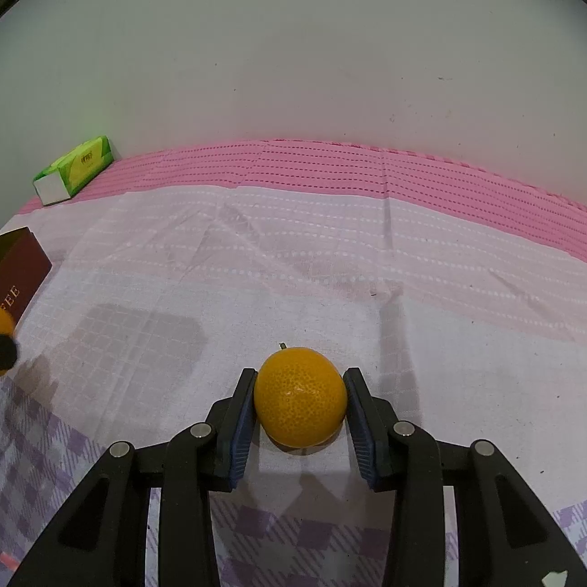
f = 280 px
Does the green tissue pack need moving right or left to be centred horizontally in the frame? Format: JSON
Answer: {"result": "right"}
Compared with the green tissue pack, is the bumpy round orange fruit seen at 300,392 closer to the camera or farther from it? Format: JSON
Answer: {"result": "closer"}
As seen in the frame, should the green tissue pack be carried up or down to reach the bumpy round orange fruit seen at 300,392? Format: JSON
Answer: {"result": "down"}
